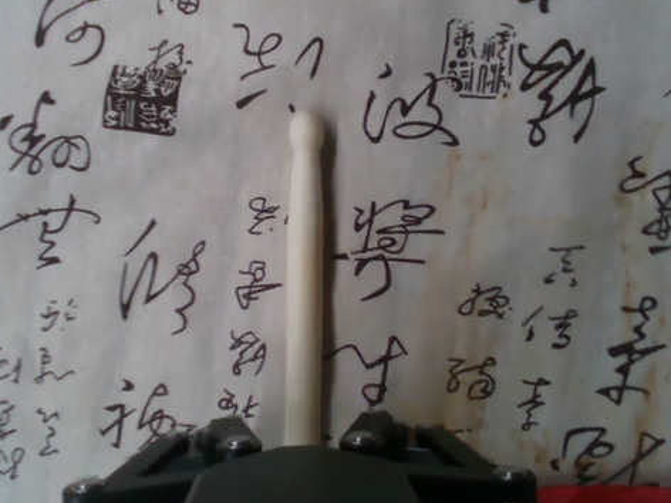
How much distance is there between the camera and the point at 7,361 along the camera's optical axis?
0.903ft

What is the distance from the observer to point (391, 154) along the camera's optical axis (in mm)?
263

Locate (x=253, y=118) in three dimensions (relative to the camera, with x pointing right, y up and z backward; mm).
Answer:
(-34, 55, -265)

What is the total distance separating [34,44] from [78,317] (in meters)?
0.118

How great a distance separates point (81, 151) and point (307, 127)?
97mm

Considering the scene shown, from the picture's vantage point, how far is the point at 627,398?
0.261 metres

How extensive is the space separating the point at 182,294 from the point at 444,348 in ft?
0.365

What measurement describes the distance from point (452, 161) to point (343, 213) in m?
0.049

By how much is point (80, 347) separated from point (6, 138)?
0.311 ft

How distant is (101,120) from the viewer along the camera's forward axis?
26.8 centimetres

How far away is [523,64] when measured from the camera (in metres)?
0.258

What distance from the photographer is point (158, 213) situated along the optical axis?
269 mm

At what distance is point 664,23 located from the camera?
0.254 metres

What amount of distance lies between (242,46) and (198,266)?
3.68 inches

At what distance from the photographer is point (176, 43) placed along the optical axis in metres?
0.266

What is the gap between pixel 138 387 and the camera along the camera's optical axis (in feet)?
0.893

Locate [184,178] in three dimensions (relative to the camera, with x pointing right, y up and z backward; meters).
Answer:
(-0.064, 0.031, -0.268)

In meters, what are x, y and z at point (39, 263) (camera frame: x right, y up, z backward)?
(-0.128, -0.005, -0.273)
